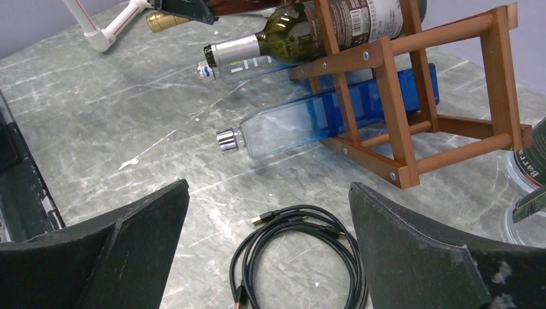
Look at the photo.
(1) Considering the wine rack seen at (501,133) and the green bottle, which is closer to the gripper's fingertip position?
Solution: The wine rack
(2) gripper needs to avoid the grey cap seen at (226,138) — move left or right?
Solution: Right
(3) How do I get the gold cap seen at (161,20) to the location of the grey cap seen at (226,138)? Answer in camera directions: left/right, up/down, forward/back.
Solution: Right 11.6cm, down 19.0cm, back 7.1cm
